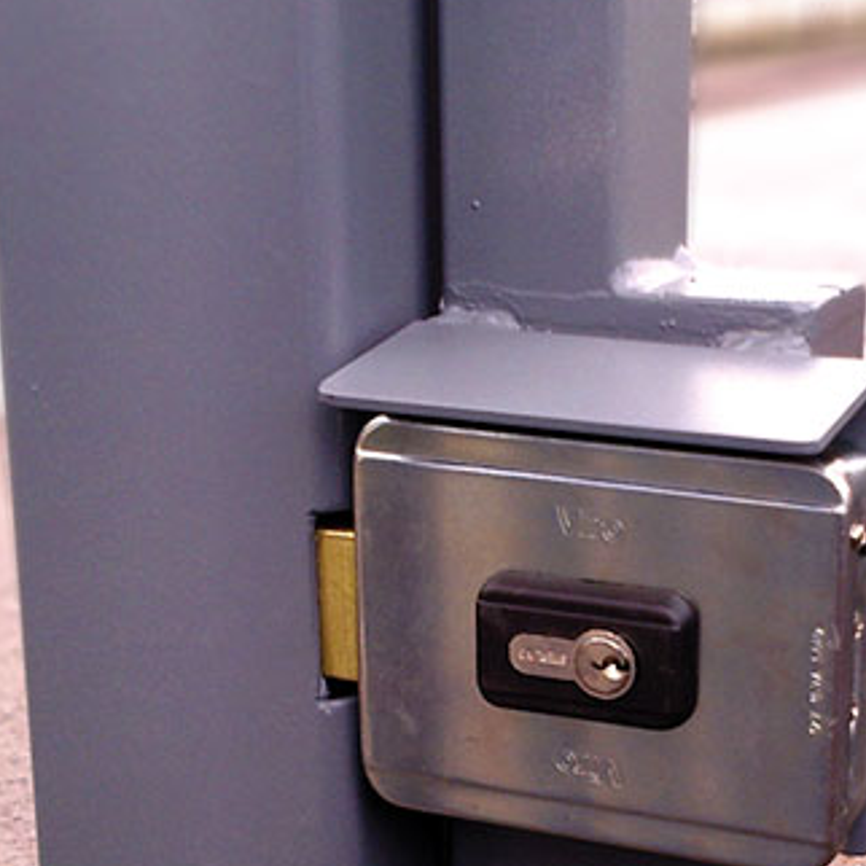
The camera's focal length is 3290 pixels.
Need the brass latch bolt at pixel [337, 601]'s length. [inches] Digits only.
1.5
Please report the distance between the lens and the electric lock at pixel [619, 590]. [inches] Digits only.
30.8
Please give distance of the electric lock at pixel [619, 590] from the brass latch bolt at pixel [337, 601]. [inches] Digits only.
3.2
